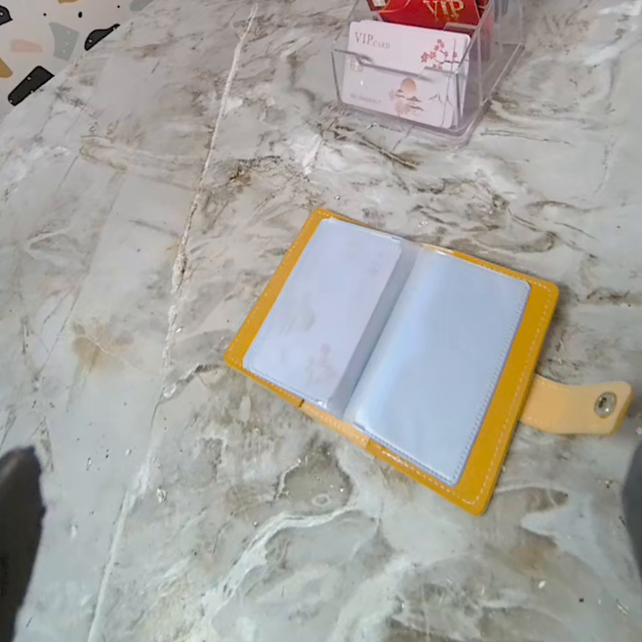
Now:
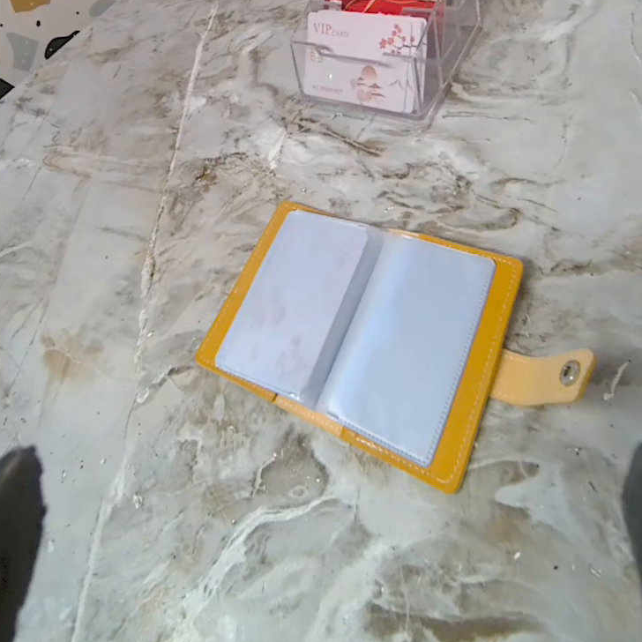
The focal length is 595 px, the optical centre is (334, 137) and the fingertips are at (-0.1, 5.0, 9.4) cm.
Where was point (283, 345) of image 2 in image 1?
[312, 351]
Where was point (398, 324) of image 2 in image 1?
[428, 339]
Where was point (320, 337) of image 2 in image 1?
[350, 346]
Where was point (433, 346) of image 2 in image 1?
[463, 364]
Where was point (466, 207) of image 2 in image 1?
[502, 227]
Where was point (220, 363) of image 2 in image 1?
[248, 365]
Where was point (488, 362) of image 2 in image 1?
[520, 386]
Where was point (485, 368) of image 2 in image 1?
[516, 391]
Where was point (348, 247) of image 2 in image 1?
[381, 258]
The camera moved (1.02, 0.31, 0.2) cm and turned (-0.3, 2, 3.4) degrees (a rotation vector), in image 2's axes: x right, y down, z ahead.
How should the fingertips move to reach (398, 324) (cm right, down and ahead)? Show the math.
Match in image 1: (428, 339)
Lens distortion: small
With the camera's turn undone = (428, 339) rotated by (0.3, -2, -3.4) degrees = (418, 329)
Shift in x = 418 − 398 = 20 px
Pixels from centre = 418 − 334 = 84 px
Depth = (focal length × move right − pixels from centre × move ahead) ÷ shift = (595 × 1.02 − 84 × 0.2) ÷ 20 = (606.9 − 16.8) ÷ 20 = 590.1 ÷ 20 = 29.5 cm
Right of the camera ≈ 3.2 cm
Down from the camera ≈ 8.7 cm
From the fingertips = (right, down, depth) − fingertips = (3.2, 8.7, 29.5) − (-0.1, 5.0, 9.4) = (3.3, 3.7, 20.1) cm
Would the fingertips close on that exact spot? no
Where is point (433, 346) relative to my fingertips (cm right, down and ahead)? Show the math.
Match in image 1: (463, 364)
Lens distortion: small
With the camera's turn undone = (463, 364) rotated by (0.3, -2, -3.4) degrees = (454, 351)
Shift in x = 454 − 433 = 21 px
Pixels from centre = 454 − 334 = 120 px
Depth = (focal length × move right − pixels from centre × move ahead) ÷ shift = (595 × 1.02 − 120 × 0.2) ÷ 21 = (606.9 − 24) ÷ 21 = 582.9 ÷ 21 = 27.8 cm
Right of the camera ≈ 4.6 cm
Down from the camera ≈ 9.1 cm
From the fingertips = (right, down, depth) − fingertips = (4.6, 9.1, 27.8) − (-0.1, 5.0, 9.4) = (4.7, 4.1, 18.4) cm
Would the fingertips close on that exact spot? no
